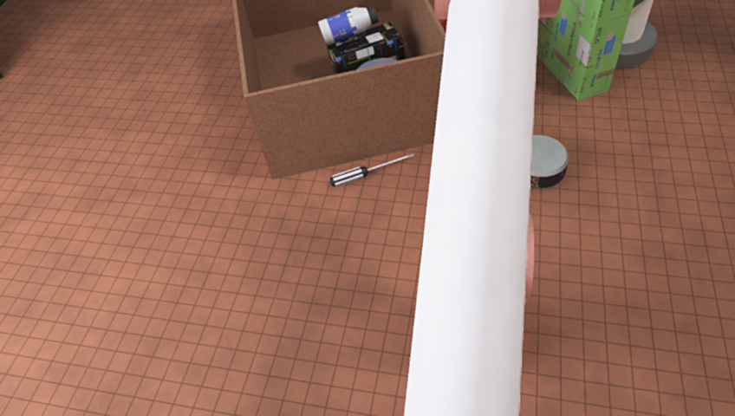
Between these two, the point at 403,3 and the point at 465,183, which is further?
the point at 403,3

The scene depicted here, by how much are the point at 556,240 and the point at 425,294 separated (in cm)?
48.8

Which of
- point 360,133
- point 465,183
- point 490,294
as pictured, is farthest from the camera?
point 360,133

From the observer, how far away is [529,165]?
0.384 m

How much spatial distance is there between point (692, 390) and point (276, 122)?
0.625 m

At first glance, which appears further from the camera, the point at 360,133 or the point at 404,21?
the point at 404,21

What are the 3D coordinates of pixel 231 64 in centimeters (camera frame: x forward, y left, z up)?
(112.0, 26.5, 28.0)

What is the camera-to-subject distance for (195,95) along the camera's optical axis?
42.13 inches

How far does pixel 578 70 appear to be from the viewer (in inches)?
36.62

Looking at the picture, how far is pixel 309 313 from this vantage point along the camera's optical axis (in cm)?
75.8

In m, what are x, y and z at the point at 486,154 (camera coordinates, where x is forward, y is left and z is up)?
(0.368, -0.076, 0.034)

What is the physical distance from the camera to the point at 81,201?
0.928 m

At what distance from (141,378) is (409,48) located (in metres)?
0.731

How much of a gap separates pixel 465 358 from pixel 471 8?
245 mm

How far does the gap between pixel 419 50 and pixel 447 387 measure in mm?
777

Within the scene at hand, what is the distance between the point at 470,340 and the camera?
1.085 ft

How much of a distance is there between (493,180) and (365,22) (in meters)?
0.677

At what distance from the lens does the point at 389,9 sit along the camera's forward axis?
1177 mm

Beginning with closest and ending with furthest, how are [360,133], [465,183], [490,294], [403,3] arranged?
[490,294] < [465,183] < [360,133] < [403,3]

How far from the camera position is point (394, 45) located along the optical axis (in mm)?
966

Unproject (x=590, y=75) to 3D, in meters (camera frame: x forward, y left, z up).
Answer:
(0.925, -0.360, 0.213)

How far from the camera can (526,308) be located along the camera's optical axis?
73.2 cm

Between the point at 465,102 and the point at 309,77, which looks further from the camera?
the point at 309,77
